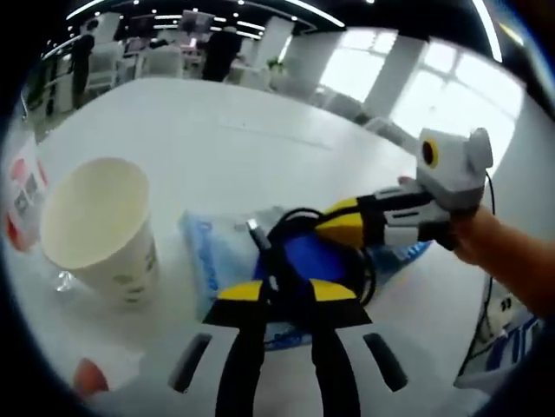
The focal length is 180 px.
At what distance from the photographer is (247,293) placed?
0.297ft

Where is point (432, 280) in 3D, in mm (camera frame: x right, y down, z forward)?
(250, 129, 216)

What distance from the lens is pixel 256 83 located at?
235.7 centimetres

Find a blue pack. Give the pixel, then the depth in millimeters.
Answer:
(217, 252), 128 millimeters

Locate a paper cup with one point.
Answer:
[91, 226]

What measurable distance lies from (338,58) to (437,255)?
14.549ft

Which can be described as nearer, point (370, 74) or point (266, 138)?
point (266, 138)

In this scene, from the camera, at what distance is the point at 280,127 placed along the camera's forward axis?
17.13 inches

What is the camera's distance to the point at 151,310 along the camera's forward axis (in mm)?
86

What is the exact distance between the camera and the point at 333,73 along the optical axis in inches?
128.05

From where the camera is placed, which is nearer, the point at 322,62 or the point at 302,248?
the point at 302,248

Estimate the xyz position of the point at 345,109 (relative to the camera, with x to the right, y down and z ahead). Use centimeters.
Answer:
(84.9, -131.8, 223.9)

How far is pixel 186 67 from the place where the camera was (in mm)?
1855

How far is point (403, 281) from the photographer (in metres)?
0.194

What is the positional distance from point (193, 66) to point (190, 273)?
10.038 feet

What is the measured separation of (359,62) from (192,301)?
4.077 meters

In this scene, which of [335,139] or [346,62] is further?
[346,62]

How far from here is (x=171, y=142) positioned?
233 millimetres

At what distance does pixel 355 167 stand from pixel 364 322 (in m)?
0.415
